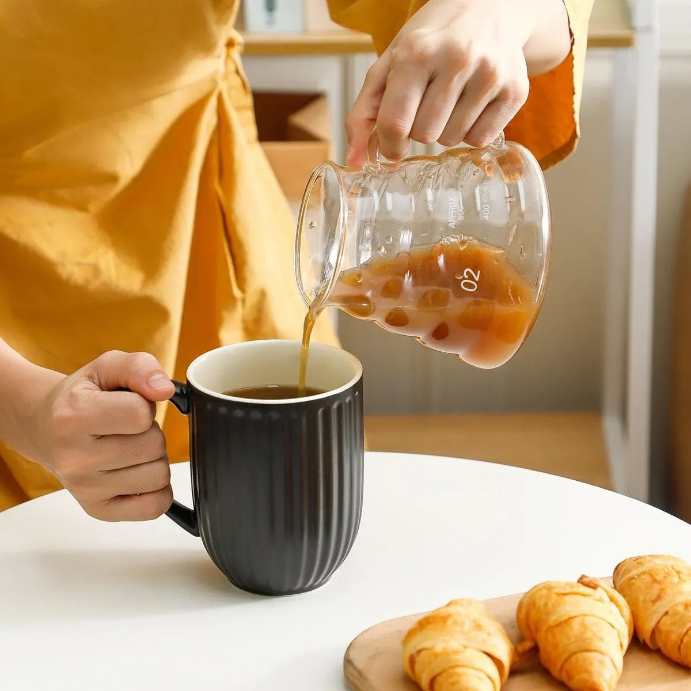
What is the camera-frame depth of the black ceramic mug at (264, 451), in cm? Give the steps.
Edge pixels: (266, 341), (266, 596)
Actual size parallel to the image plane ≈ 13.0 cm
Apparent size = 596 − 341 = 255 px
Focal length ≈ 1890 px
Depth = focal length × actual size ÷ apparent size = 1890 × 13.0 ÷ 255 = 96.4 cm
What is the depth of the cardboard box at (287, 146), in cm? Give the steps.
Edge pixels: (289, 92), (295, 203)
Actual size parallel to the image plane ≈ 10.0 cm
Apparent size = √((295 − 289)² + (203 − 92)²) = 111 px
Depth = focal length × actual size ÷ apparent size = 1890 × 10.0 ÷ 111 = 170.3 cm
